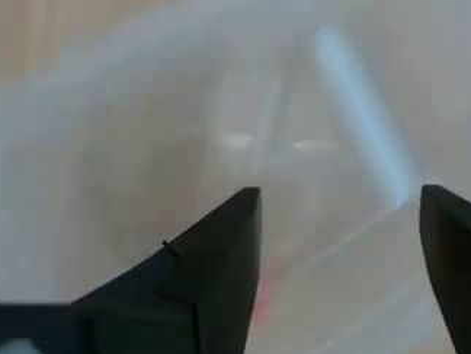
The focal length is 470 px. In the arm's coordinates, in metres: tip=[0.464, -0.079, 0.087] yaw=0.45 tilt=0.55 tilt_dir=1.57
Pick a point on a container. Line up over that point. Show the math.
Container: pixel (326, 85)
Spot straight below the gripper: (262, 197)
Offset right in the picture ≈ 0.028 m
Offset up in the picture ≈ 0.049 m
Picture right, in the arm's axes = (cos(yaw), sin(yaw)) = (cos(0.45), sin(0.45)) = (0.900, 0.435)
Picture up, in the arm's axes = (-sin(yaw), cos(yaw)) = (-0.435, 0.900)
Move = offset right × picture right + offset up × picture up = 0.028 × (0.900, 0.435) + 0.049 × (-0.435, 0.900) = (0.004, 0.056) m
Goal = tip + move = (0.464, -0.079) + (0.004, 0.056) = (0.468, -0.023) m
Length of the move = √(0.004² + 0.056²) = 0.056 m
Lined up before the move (within 0.02 m)? 0.056 ≥ 0.02, so no
